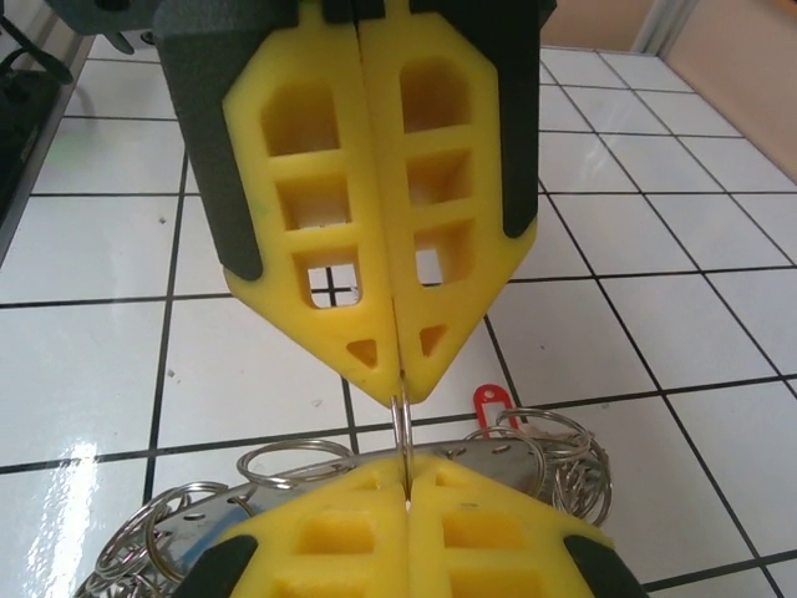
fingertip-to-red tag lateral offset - right 2.0 inches
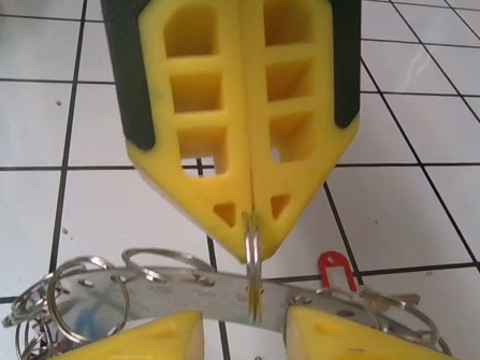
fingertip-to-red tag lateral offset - right 2.5 inches
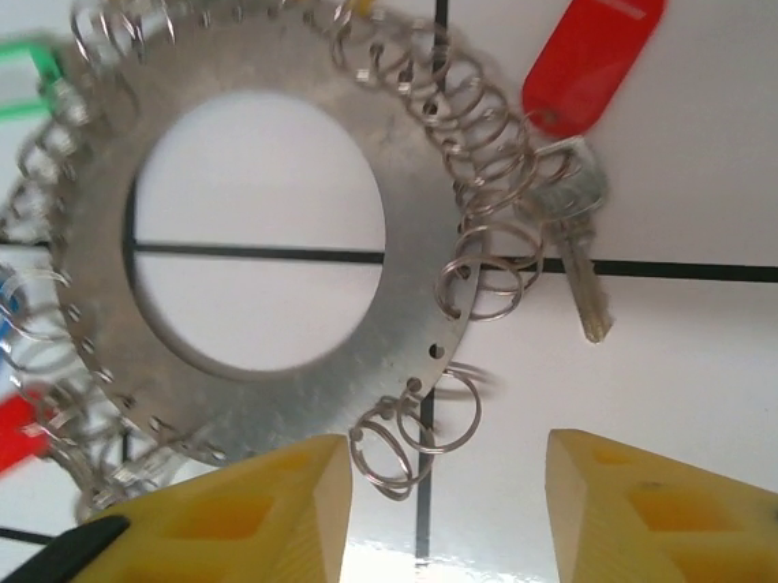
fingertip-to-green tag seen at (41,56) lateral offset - left 5.2 inches
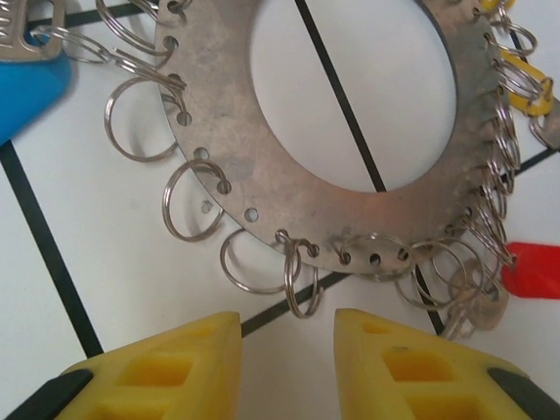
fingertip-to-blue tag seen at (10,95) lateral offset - left 2.7 inches
